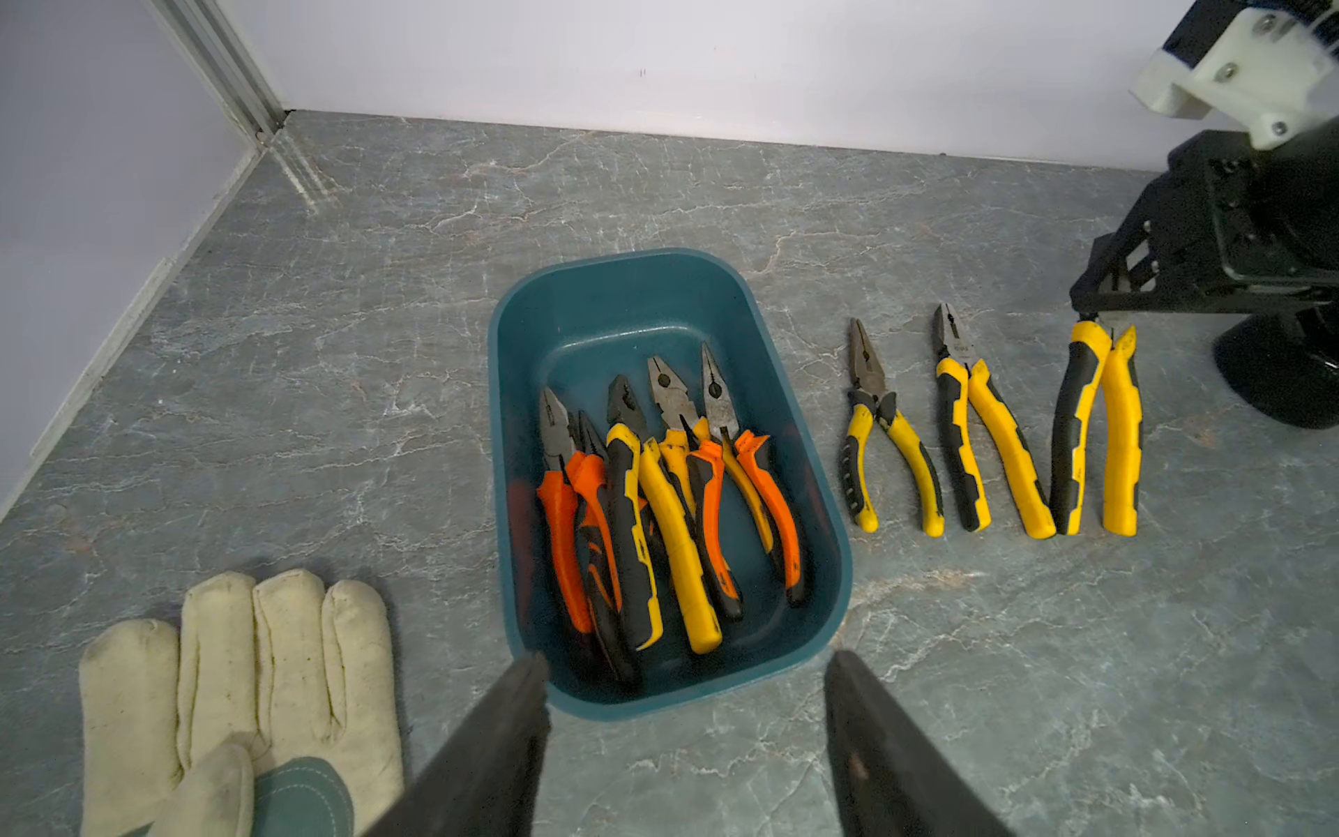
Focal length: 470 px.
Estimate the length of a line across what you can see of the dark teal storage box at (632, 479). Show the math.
Real size: about 16.6 cm
Edge pixels: (496, 517), (808, 432)
Size in the image = sqrt((808 - 496)^2 + (517 - 432)^2) = 323 px
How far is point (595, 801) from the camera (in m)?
0.232
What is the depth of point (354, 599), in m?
0.253
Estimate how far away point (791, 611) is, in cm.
25.8
